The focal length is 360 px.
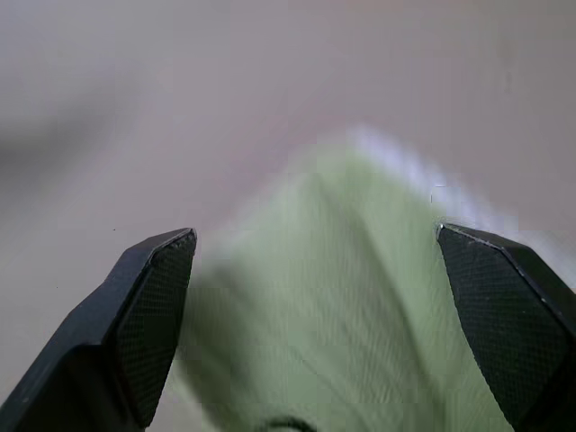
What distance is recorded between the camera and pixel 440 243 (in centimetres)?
10.1

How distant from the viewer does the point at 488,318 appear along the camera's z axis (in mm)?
76

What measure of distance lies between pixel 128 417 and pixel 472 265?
0.08 meters

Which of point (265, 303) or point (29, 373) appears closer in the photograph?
point (29, 373)

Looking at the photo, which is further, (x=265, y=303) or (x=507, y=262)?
(x=265, y=303)

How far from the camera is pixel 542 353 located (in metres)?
0.06

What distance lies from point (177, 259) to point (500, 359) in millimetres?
74

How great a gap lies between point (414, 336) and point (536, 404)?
0.04 m

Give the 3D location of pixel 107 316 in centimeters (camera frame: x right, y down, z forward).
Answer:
(-3.0, 1.7, 6.0)

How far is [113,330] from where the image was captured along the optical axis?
0.192 ft

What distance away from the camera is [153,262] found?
0.238 feet

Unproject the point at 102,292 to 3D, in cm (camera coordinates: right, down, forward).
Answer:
(-3.3, 1.4, 6.5)

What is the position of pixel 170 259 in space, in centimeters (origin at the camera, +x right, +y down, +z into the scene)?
(-2.6, 1.0, 8.2)

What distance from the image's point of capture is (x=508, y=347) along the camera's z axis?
69mm

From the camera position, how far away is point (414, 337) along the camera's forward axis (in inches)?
4.14

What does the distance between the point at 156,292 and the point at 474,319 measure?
7.1 cm

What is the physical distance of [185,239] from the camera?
9.3 cm

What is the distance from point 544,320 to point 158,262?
0.239 ft

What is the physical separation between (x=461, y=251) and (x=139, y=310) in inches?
2.98

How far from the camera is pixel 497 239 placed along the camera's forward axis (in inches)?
3.20
